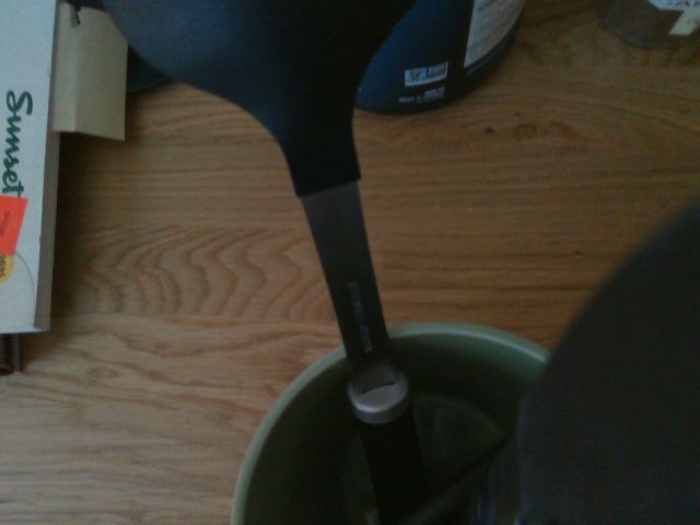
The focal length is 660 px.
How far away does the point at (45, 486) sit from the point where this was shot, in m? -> ~0.331 m
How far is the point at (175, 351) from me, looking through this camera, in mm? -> ~337 mm
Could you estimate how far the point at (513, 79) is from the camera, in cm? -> ~35.3 cm
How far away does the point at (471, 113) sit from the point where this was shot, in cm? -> ~35.0 cm
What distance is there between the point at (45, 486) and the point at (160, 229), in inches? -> ~5.5 in
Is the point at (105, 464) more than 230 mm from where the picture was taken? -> yes
